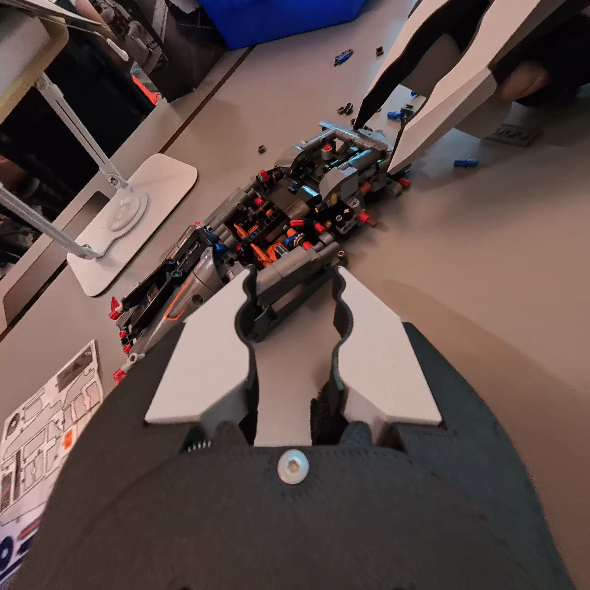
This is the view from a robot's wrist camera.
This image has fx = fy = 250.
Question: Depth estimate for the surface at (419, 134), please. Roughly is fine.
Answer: 15 cm.

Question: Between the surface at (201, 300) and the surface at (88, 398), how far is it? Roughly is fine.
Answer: 19 cm.

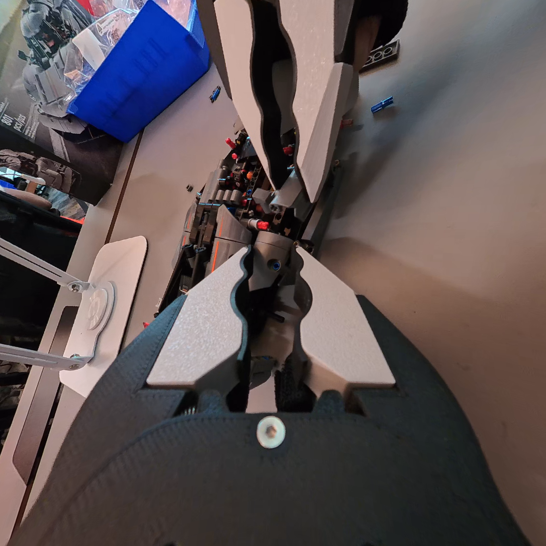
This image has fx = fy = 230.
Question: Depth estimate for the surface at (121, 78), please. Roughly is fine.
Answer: 39 cm.

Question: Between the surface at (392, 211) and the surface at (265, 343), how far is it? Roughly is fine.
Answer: 14 cm.

